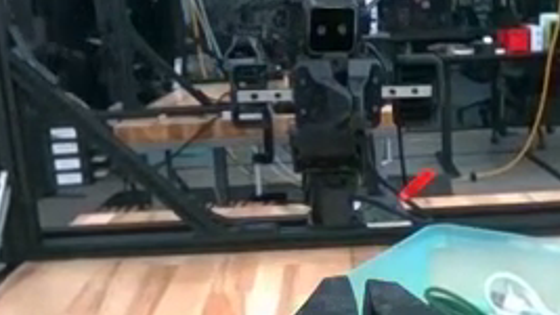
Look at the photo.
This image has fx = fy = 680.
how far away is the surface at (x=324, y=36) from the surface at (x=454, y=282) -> roughly 24.9 centimetres
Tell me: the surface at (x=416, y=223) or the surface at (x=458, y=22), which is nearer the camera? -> the surface at (x=416, y=223)
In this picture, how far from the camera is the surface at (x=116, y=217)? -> 89.6 centimetres or so.
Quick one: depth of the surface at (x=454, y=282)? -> I'd estimate 59.9 centimetres.
